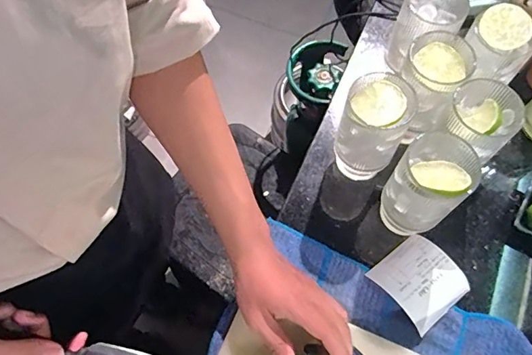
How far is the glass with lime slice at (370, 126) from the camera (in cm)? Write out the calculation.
Opposite edges: (395, 74), (346, 177)
Real size ≈ 12.5 cm
Size in pixels = √((395 - 346)² + (177 - 74)²) = 114 px
Focal length ≈ 430 px
Depth = focal length × real size / size in pixels = 430 × 12.5 / 114 = 47.1 cm
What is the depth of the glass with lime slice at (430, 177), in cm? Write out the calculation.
Opposite edges: (383, 224), (468, 144)
Real size ≈ 12.2 cm
Size in pixels = √((468 - 383)² + (224 - 144)²) = 117 px
Depth = focal length × real size / size in pixels = 430 × 12.2 / 117 = 44.8 cm
